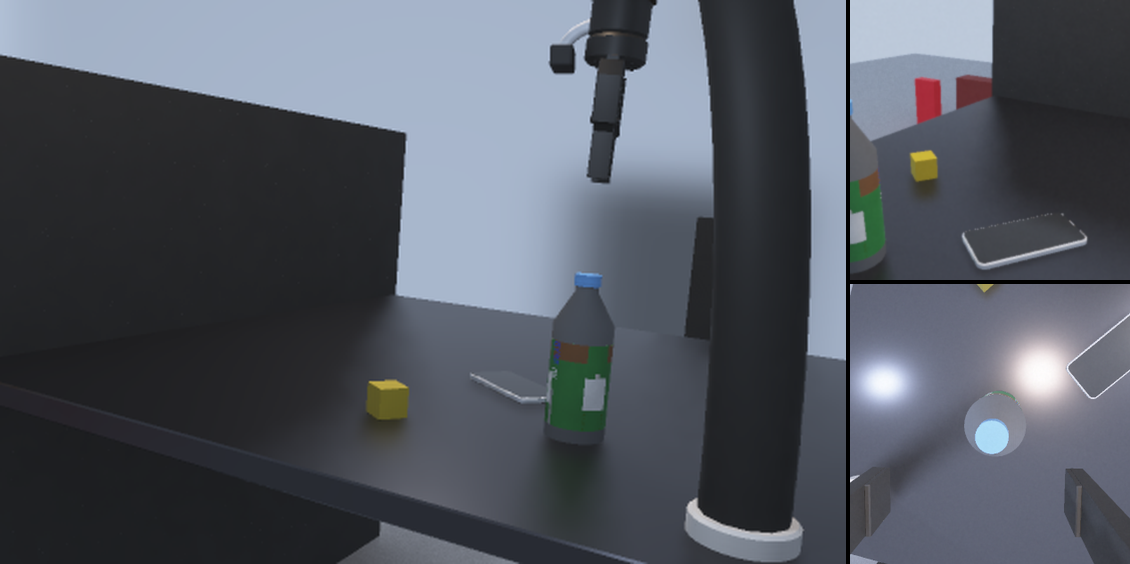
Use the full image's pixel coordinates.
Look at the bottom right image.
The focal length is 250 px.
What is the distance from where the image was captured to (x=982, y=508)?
443 mm

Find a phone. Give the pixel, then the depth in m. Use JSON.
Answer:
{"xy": [1114, 355], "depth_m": 0.376}

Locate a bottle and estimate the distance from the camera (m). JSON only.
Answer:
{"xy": [994, 428], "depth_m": 0.228}

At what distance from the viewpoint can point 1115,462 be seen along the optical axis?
41.4cm

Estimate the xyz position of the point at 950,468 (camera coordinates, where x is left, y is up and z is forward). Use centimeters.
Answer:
(6.4, -7.2, 43.6)

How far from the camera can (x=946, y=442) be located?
0.43 m

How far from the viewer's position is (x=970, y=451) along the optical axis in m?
0.43

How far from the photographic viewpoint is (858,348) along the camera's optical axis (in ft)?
1.35

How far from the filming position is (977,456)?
16.89 inches

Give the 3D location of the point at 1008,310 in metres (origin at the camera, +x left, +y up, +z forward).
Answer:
(-0.030, 0.184, 0.384)

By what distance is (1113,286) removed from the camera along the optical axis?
36.5 cm

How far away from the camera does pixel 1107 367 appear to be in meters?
0.38
